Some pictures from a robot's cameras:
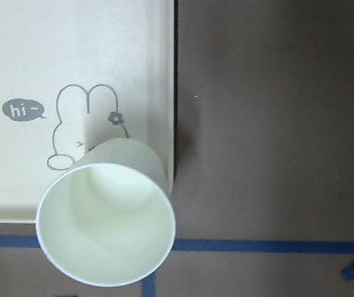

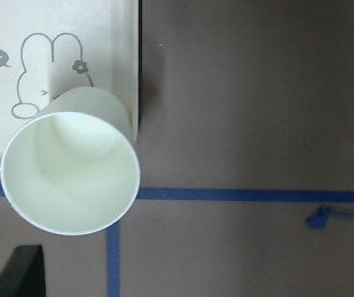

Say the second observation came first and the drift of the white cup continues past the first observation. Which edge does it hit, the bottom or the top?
The bottom.
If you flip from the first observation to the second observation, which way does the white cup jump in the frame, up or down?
Up.
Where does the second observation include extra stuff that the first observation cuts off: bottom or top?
Bottom.
